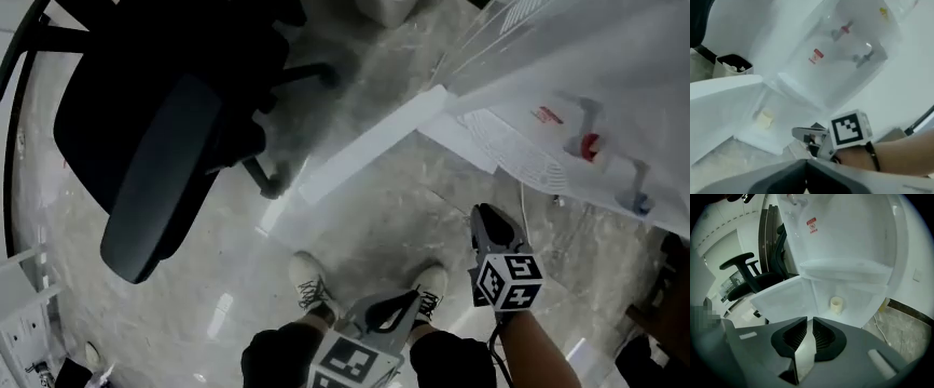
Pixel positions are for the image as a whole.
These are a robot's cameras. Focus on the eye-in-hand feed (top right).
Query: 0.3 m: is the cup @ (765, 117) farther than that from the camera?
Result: Yes
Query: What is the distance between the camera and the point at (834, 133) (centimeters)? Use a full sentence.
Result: The point at (834, 133) lies at roughly 20.2 cm from the camera.
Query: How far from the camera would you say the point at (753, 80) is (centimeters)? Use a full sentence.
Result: The point at (753, 80) lies at roughly 26.6 cm from the camera.
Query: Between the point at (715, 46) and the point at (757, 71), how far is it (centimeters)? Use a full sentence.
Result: Taking depth into account, the point at (757, 71) and the point at (715, 46) are 40.0 cm apart.
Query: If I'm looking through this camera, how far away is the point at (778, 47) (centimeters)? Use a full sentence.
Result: Relative to the camera, the point at (778, 47) sits at a depth of 65.2 cm.
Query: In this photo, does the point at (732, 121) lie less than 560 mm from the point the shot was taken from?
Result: Yes
